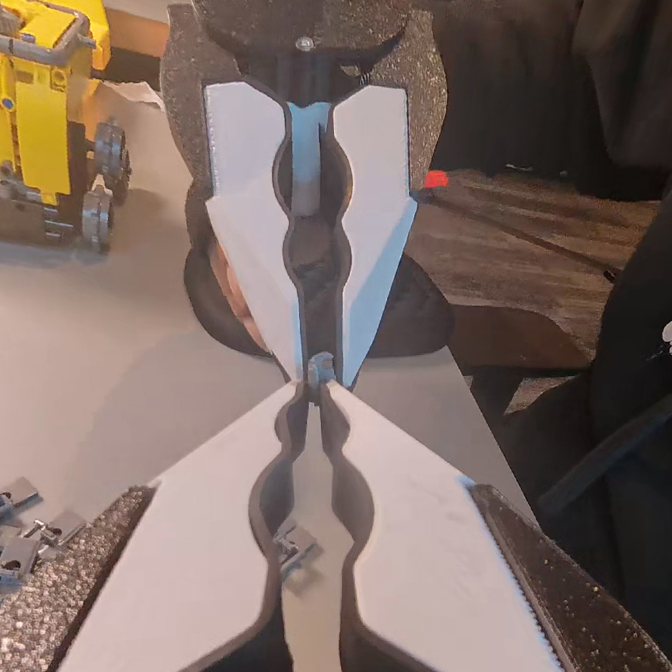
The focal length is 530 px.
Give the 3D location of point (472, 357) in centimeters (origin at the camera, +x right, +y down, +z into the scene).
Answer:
(12.5, 2.6, 49.5)

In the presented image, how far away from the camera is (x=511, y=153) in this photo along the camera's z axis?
1.286ft

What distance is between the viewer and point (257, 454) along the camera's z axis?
0.335ft

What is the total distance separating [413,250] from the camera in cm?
223.8

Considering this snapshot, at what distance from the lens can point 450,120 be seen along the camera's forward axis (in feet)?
1.195

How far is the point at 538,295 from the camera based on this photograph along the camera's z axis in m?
2.210

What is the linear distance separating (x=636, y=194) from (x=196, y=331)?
0.314 m

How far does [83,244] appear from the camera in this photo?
0.373 meters

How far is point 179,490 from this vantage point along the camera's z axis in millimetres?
91

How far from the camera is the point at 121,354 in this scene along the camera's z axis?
29.8 centimetres

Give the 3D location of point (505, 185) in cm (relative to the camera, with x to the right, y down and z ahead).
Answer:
(96.3, -79.8, 327.7)

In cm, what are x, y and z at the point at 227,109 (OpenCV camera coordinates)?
(-3.5, -6.8, 18.5)

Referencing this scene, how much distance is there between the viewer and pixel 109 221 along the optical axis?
14.29 inches
